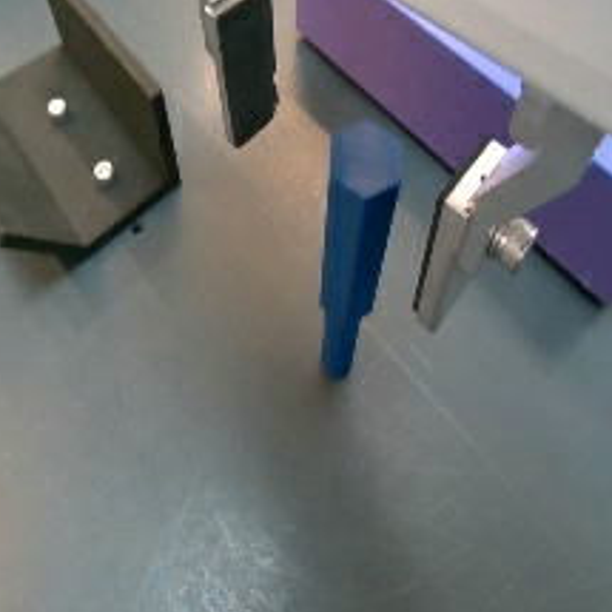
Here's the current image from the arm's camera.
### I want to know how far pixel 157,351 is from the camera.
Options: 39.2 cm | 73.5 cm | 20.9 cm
20.9 cm

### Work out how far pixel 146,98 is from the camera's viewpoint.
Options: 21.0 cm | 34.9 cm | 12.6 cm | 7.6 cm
21.0 cm

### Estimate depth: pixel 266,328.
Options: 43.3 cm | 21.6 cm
21.6 cm

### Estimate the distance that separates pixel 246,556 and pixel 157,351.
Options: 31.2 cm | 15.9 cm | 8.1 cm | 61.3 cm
8.1 cm

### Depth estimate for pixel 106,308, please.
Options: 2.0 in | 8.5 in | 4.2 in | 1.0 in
8.5 in

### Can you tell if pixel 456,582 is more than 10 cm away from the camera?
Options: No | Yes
Yes

